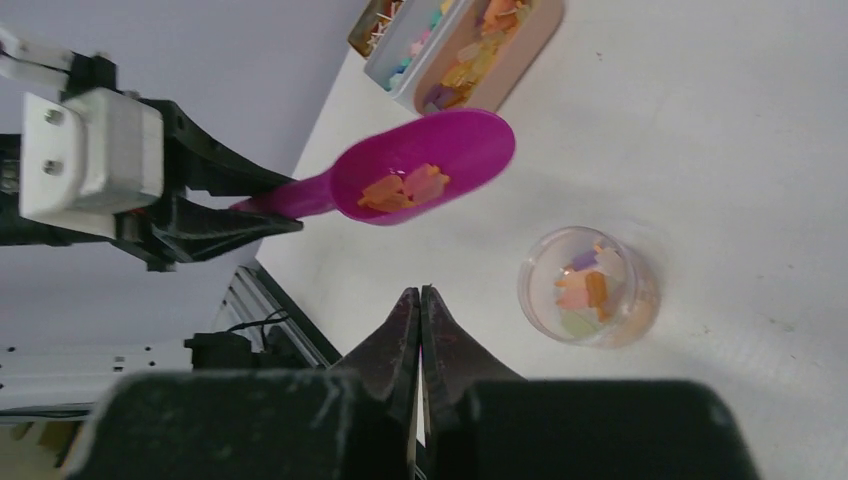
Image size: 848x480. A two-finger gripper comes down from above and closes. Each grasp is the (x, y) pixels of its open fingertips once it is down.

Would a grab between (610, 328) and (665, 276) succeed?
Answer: No

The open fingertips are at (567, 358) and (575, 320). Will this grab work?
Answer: Yes

